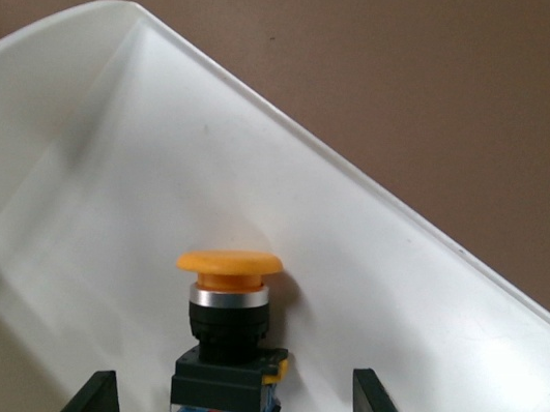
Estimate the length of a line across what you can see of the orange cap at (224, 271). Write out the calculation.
True span ~ 3.3 cm
Endpoints: (195, 271), (279, 271)
Span in the image = 279 - 195 = 84 px
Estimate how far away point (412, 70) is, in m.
0.358
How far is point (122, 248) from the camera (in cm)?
18.1
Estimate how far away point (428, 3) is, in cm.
35.8
